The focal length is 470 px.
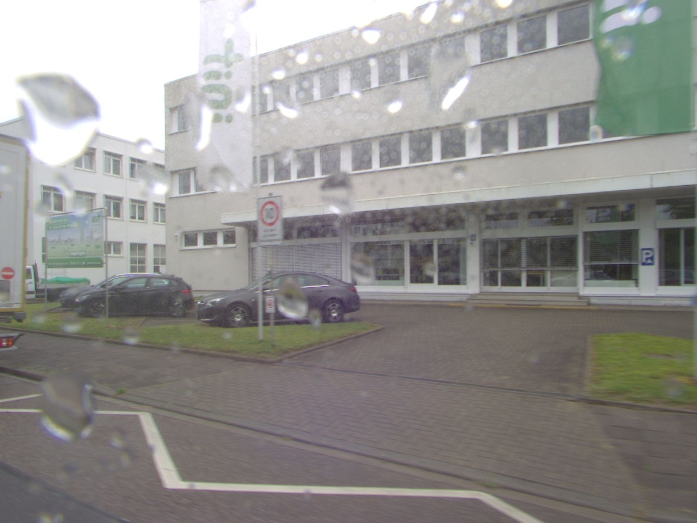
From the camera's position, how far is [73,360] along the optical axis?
8.12m

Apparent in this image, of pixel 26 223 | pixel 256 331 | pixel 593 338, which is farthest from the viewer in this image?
pixel 256 331

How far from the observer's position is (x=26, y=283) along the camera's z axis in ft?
24.9

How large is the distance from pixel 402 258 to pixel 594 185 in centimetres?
854

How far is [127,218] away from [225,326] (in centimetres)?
3209

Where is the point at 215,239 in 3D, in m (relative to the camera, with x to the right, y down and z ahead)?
(-7.89, -1.24, 27.27)

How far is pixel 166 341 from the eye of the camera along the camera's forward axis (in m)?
9.44

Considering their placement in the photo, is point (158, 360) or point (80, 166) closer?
point (158, 360)

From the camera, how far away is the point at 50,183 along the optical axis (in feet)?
113

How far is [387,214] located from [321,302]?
8.08 m

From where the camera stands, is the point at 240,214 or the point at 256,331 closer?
the point at 256,331

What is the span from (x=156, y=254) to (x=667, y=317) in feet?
132

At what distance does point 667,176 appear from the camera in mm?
14857

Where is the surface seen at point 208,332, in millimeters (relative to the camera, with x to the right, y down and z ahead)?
(-3306, 1608, 10840)

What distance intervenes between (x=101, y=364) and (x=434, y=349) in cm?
610

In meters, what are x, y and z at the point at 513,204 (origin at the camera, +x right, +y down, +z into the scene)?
(6.08, -2.03, 17.55)

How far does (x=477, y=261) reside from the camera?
63.9 ft

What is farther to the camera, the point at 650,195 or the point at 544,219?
the point at 544,219

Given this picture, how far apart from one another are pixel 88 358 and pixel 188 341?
189 cm

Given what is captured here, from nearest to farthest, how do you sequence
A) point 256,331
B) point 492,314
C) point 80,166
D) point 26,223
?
point 26,223 → point 256,331 → point 492,314 → point 80,166

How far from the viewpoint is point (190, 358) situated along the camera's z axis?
26.9 ft

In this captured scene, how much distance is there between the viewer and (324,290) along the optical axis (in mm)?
13325

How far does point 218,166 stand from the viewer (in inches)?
369
